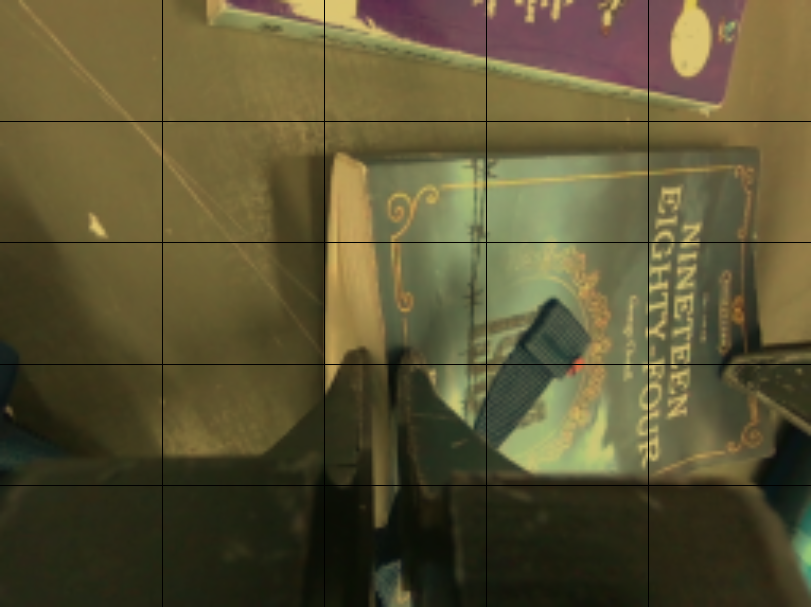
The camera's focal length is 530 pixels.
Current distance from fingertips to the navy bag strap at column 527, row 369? 0.058m
